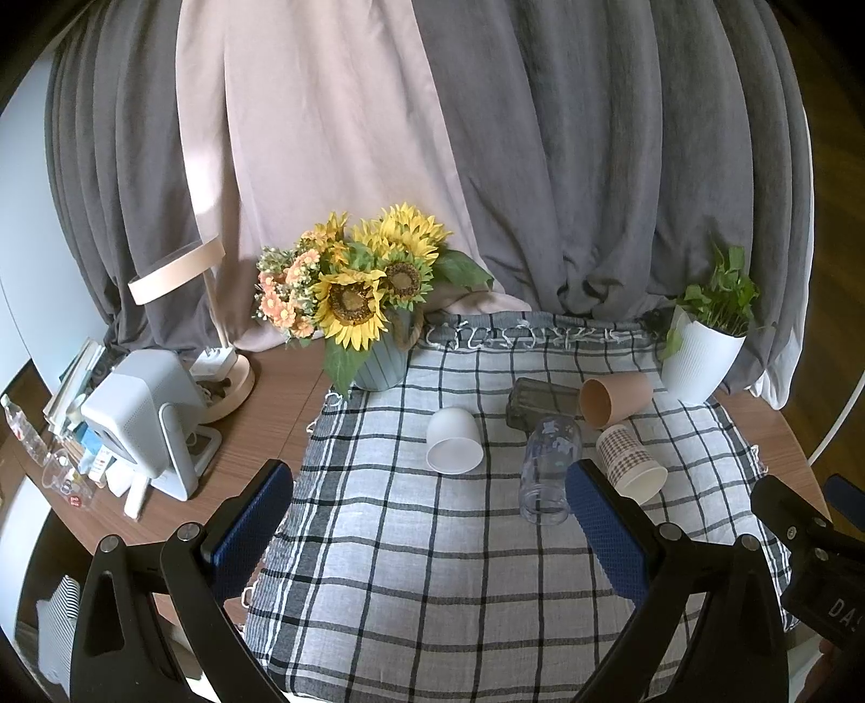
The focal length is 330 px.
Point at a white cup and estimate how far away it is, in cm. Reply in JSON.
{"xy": [454, 450], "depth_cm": 38.0}
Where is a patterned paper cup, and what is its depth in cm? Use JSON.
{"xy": [635, 474], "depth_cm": 30.0}
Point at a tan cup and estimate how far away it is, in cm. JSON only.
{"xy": [608, 399], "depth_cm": 41.7}
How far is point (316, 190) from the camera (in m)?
0.458
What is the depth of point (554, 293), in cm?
56.7
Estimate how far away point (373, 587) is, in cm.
29.0
